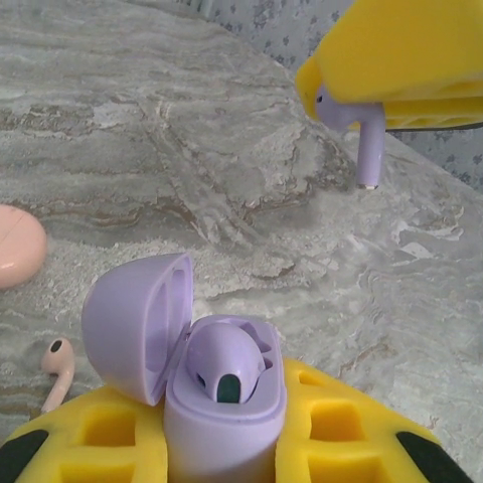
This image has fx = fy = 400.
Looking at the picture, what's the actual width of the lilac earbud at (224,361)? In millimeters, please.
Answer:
13 millimeters
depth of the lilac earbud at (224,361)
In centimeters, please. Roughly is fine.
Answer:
6 centimeters
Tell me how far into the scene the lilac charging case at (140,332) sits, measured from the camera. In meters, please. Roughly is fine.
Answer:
0.06 meters
